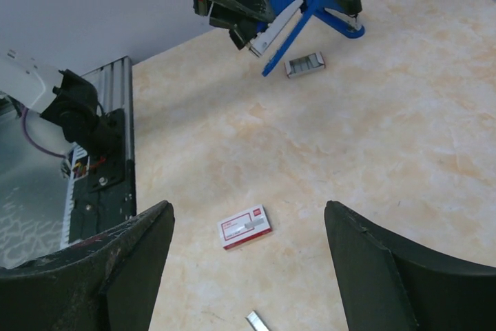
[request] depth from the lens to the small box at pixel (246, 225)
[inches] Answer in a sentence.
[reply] The depth at the small box at pixel (246, 225) is 15.7 inches.
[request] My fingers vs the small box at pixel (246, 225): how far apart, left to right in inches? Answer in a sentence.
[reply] Seen from the wrist camera, the small box at pixel (246, 225) is offset from the fingertips by 0.4 inches left.
